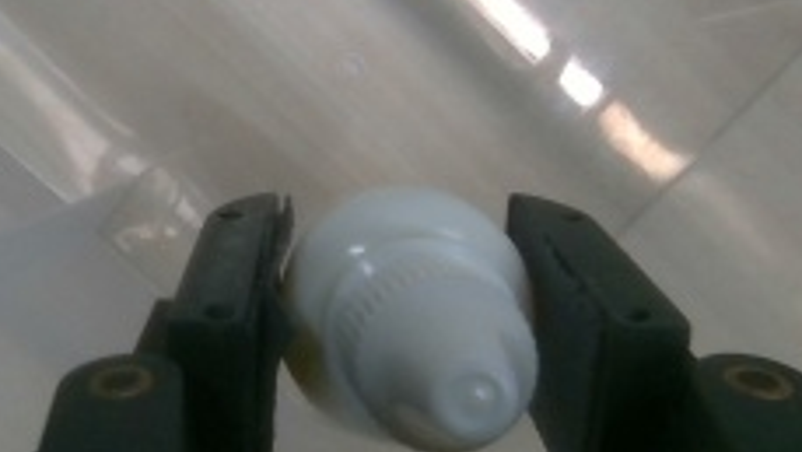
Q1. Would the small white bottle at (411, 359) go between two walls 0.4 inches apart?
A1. Nope.

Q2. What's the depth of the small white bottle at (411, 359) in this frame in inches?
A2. Around 2.9 inches.

